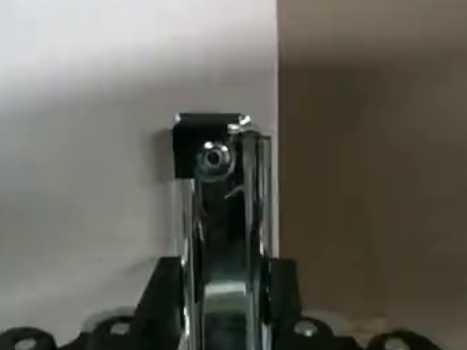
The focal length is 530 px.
1. distance gripper fingertips→the dark metal clip near (217, 252) (mm)?
14 mm
